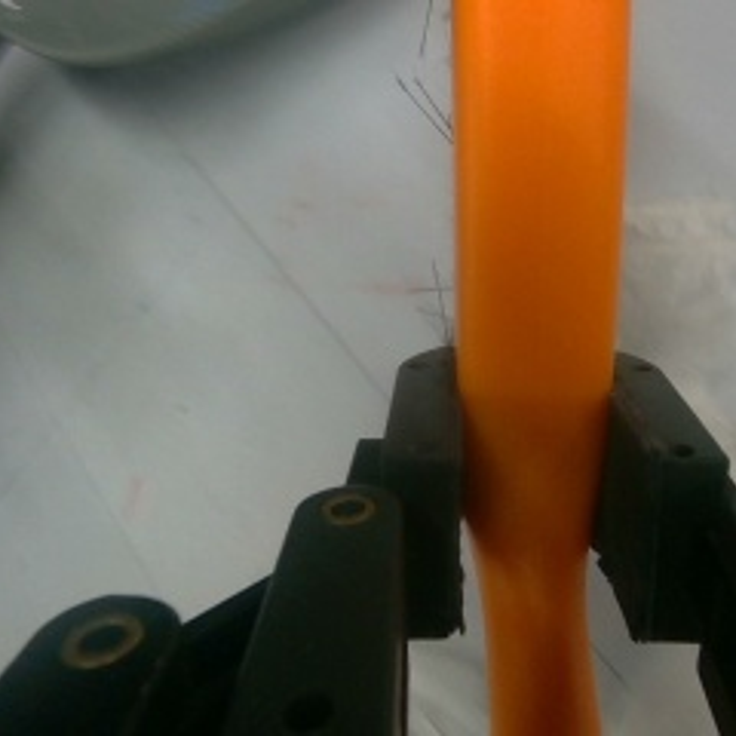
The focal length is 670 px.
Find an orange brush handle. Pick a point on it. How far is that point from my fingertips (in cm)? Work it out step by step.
Where the fingertips would meet: pixel (517, 406), depth ~ 11.2 cm
Orange brush handle: pixel (541, 50), depth ~ 8.0 cm
Ahead = object depth - fingertip depth = 8.0 - 11.2 = -3.2 cm
Right of the fingertips ~ 0.0 cm
Down from the fingertips ~ -4.4 cm
Distance = sqrt(ahead**2 + right**2 + down**2) = sqrt((-3.2)**2 + 0.0**2 + (-4.4)**2) = 5.4 cm
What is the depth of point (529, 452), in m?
0.090
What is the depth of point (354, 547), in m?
0.065
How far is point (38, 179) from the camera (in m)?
0.221
